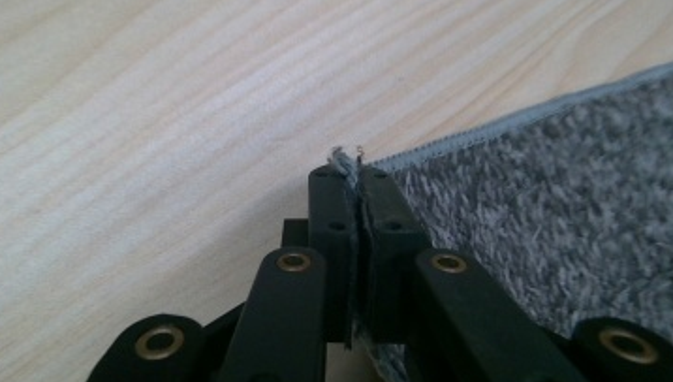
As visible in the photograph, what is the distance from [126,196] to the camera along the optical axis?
0.372 feet

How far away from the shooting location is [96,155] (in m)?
0.116

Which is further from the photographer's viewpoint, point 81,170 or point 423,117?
point 423,117

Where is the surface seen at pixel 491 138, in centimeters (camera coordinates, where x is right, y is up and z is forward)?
(4.5, 1.5, 12.1)

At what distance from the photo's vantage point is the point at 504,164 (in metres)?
0.117

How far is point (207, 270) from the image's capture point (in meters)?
0.111

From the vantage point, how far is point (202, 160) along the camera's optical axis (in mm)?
120

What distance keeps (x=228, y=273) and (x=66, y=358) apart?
0.045m

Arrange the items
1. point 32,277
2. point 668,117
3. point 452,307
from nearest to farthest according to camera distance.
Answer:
1. point 452,307
2. point 32,277
3. point 668,117

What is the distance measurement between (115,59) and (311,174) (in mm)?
79

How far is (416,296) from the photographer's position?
74 millimetres

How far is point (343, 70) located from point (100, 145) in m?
0.080

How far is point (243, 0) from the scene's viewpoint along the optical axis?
13.9 cm

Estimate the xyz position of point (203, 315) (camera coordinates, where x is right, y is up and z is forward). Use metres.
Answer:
(-0.035, -0.033, 0.107)

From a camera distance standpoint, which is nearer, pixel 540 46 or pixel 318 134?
pixel 318 134

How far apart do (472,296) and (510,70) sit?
10.7cm

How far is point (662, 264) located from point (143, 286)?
13.5 cm

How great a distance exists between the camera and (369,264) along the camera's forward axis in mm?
81

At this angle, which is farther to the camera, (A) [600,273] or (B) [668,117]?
(B) [668,117]

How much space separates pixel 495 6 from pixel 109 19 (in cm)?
13.7

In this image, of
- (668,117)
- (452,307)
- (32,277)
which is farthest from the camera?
(668,117)

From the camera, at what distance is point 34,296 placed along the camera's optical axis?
0.103 m

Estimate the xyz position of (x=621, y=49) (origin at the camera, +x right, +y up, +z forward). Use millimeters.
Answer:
(106, 53, 156)
